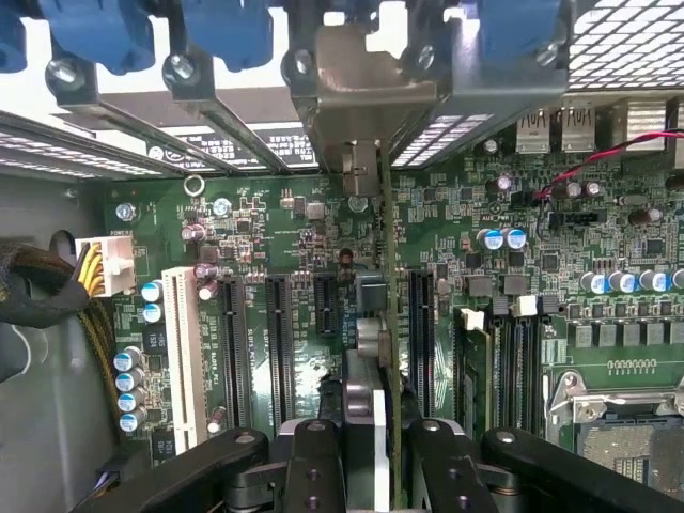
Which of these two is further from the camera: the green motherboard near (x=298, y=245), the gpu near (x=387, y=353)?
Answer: The green motherboard.
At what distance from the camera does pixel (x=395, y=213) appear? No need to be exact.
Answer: Approximately 18 centimeters.
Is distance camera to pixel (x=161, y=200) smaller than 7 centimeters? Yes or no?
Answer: No.
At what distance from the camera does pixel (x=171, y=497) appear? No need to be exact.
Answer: Approximately 8 centimeters.
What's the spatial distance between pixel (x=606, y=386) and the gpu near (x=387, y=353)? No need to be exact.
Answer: Approximately 13 centimeters.
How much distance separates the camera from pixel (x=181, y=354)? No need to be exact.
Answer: Approximately 18 centimeters.
